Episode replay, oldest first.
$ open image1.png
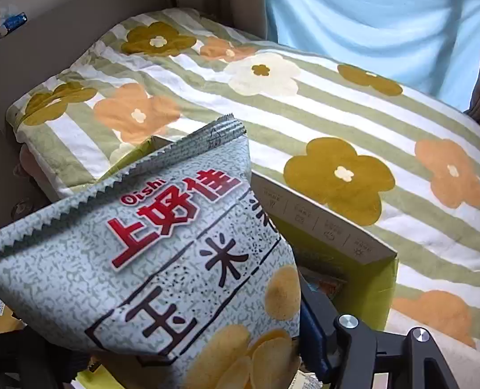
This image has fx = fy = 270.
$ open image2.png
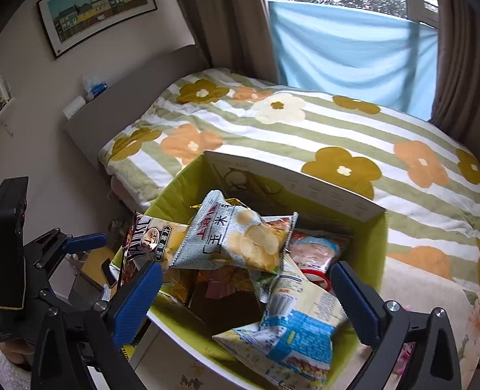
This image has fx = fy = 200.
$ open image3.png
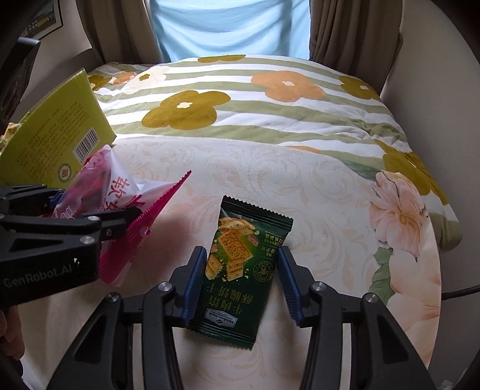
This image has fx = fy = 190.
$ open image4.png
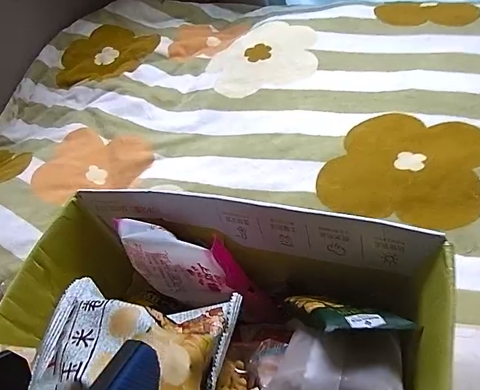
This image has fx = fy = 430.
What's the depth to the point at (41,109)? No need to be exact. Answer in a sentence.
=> The point at (41,109) is at a depth of 104 cm.
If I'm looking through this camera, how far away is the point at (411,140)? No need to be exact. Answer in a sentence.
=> The point at (411,140) sits 66 cm from the camera.
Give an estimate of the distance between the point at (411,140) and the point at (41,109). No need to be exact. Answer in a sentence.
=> The point at (41,109) lies at a distance from the point at (411,140) of about 91 cm.
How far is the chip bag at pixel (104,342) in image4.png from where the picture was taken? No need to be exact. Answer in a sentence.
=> The chip bag at pixel (104,342) in image4.png sits 20 cm from the camera.
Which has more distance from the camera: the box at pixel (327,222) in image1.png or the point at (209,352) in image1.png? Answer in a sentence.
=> Comparing the point at (209,352) in image1.png with the box at pixel (327,222) in image1.png, the object at greater depth is the box at pixel (327,222) in image1.png.
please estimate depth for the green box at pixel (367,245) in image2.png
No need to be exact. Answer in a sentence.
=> From the look of it, the green box at pixel (367,245) in image2.png is 21 cm from the camera.
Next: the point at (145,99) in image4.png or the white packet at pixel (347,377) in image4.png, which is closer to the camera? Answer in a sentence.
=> From the camera's viewpoint, the closer of the point at (145,99) in image4.png and the white packet at pixel (347,377) in image4.png is the white packet at pixel (347,377) in image4.png.
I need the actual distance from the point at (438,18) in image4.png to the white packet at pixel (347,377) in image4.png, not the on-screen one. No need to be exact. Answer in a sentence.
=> The white packet at pixel (347,377) in image4.png lies at a distance from the point at (438,18) in image4.png of about 93 cm.
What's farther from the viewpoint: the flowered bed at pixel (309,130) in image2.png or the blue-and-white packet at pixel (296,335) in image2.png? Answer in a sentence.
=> For the flowered bed at pixel (309,130) in image2.png versus the blue-and-white packet at pixel (296,335) in image2.png, the deeper object is the flowered bed.
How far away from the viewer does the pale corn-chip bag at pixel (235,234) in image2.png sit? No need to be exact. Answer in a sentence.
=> The pale corn-chip bag at pixel (235,234) in image2.png lies at roughly 18 cm from the camera.
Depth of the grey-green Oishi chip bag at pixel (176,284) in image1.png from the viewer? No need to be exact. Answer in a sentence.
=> The camera is separated from the grey-green Oishi chip bag at pixel (176,284) in image1.png by 6 cm.
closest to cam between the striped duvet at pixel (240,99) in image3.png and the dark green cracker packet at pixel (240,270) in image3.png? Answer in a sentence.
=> Between the dark green cracker packet at pixel (240,270) in image3.png and the striped duvet at pixel (240,99) in image3.png, the nearer to the camera turns out to be the dark green cracker packet.
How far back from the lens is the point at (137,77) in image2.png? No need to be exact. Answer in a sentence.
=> The estimated depth of the point at (137,77) in image2.png from the camera is 91 cm.
